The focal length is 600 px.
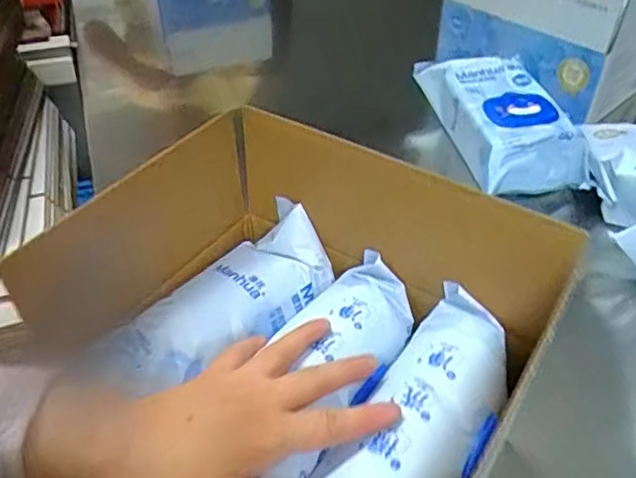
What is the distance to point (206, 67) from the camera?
1.383 meters

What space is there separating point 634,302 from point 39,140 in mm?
838

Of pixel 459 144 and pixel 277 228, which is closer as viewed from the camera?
pixel 277 228

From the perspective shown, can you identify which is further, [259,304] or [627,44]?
[627,44]

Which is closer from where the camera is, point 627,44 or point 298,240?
point 298,240

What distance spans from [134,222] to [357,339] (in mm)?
194

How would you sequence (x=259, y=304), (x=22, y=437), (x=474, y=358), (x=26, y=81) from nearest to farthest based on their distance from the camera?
(x=22, y=437), (x=474, y=358), (x=259, y=304), (x=26, y=81)

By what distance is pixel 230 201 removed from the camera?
0.469 m

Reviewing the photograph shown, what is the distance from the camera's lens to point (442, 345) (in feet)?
1.244

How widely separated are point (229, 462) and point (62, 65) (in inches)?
33.70

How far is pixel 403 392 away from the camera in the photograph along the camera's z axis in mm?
351

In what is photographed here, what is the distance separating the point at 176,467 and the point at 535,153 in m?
0.501

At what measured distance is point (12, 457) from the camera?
0.856ft

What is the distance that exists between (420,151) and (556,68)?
8.33 inches

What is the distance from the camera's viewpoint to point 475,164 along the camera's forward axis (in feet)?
2.185

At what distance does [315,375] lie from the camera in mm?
349

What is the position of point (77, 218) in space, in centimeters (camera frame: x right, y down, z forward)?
(-17.7, -1.5, 44.1)

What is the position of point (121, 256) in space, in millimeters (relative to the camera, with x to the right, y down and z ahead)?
(-162, 14, 495)

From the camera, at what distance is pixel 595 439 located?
0.550 meters

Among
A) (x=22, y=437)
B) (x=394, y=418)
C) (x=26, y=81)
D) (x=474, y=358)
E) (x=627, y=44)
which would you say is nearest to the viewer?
(x=22, y=437)

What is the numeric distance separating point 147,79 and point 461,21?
951mm

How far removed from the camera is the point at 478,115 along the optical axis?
68.4 centimetres

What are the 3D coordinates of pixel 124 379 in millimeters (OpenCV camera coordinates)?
(-118, 86, 368)
